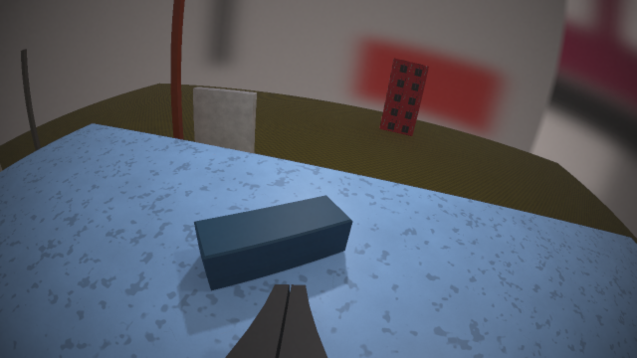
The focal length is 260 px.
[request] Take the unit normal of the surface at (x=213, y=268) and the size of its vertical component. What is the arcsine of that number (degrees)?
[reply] 0
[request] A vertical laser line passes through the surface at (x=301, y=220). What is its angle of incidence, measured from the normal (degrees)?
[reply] 0
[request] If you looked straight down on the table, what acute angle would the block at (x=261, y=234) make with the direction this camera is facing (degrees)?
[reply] 56
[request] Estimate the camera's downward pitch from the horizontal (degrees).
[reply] 29
